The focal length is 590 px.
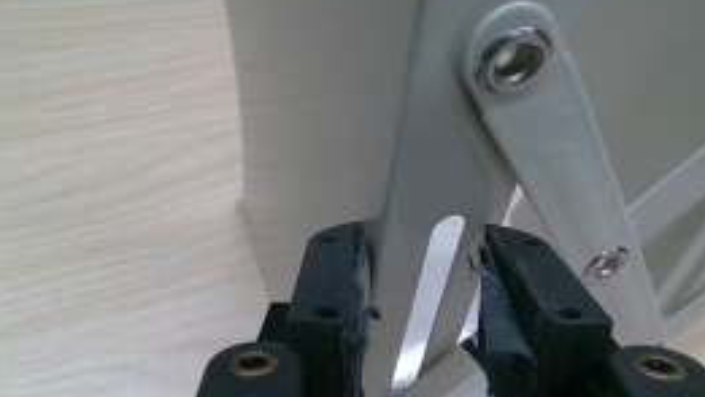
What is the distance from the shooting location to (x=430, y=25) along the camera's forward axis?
7.6 cm

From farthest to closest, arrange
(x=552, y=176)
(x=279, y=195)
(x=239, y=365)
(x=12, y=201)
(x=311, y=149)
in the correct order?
(x=12, y=201) > (x=279, y=195) > (x=311, y=149) > (x=552, y=176) > (x=239, y=365)

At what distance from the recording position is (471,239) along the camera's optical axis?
0.101 m

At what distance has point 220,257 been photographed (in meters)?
0.245

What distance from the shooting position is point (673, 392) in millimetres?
63

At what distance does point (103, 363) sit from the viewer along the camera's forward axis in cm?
20.5

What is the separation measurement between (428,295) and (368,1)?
2.11 inches

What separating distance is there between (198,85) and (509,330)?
0.287 meters

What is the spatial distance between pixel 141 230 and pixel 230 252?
4.0 centimetres

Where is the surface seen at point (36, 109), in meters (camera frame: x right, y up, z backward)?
(-0.162, 0.045, -0.311)

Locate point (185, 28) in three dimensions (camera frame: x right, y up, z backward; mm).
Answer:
(-105, 107, -384)

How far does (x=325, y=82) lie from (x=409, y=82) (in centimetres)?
4.1

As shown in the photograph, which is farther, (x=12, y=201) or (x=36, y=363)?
(x=12, y=201)

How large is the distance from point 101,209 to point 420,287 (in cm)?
19.5

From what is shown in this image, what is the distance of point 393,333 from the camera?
116 millimetres

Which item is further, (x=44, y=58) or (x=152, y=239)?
(x=44, y=58)

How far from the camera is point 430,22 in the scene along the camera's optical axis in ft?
0.248

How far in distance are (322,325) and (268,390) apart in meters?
0.013

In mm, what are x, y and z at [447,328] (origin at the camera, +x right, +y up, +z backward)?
(20, -27, -121)

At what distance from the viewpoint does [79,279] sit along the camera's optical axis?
23.1 centimetres

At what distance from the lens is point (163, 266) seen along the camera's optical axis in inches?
9.42

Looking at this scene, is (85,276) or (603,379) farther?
(85,276)

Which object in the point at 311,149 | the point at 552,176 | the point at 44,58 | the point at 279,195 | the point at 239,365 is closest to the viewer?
the point at 239,365
